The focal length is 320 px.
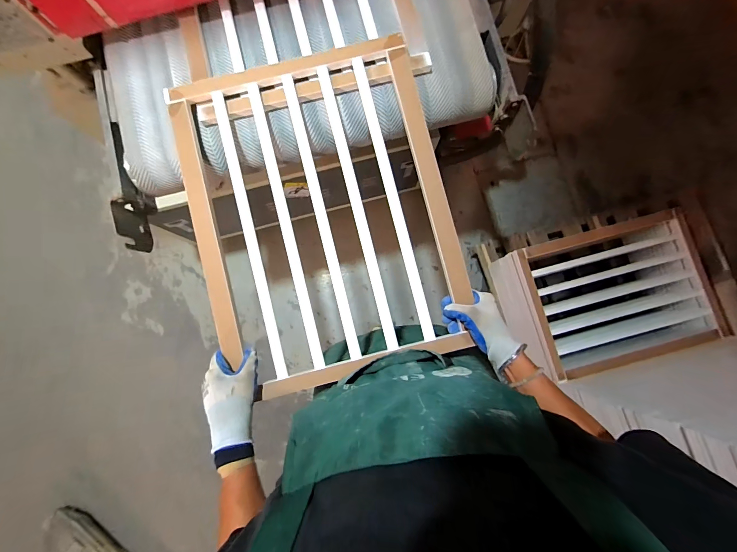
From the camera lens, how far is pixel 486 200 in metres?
1.639

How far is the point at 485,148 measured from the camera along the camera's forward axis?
60.72 inches

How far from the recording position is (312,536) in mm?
217

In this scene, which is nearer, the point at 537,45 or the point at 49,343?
the point at 537,45

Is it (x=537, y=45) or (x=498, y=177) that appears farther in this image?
(x=498, y=177)

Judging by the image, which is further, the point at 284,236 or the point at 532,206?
the point at 532,206

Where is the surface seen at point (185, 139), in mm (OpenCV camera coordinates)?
(-339, -253, 592)

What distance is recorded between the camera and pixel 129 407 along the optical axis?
163.9 centimetres

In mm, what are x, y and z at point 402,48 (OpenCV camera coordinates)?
(65, -437, 618)

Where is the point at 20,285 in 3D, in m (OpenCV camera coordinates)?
(-1.890, 0.052, 1.719)

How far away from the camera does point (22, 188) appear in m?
1.671

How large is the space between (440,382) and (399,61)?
595mm

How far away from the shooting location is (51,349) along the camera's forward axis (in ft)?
5.661

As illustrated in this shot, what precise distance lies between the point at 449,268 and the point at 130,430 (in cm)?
191.7

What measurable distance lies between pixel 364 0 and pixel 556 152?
4.613 feet

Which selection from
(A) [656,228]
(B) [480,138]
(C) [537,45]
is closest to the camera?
(C) [537,45]

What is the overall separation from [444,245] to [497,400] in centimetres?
33.8

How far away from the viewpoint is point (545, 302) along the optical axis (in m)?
1.433

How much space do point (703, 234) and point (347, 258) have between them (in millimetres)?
1725

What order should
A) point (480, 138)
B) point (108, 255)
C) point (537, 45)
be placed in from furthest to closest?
point (108, 255)
point (480, 138)
point (537, 45)

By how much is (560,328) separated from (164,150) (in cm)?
143.0

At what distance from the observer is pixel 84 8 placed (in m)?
0.619

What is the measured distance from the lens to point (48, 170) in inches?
61.77
